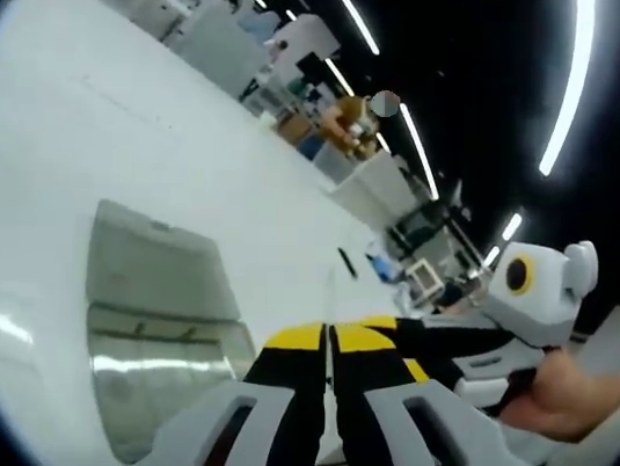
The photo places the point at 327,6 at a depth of 318 cm.
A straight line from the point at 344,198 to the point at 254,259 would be 92 cm long.
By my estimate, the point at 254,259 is 41 cm from the camera.
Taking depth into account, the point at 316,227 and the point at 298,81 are 356 cm apart.
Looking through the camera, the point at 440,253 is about 485 cm away.
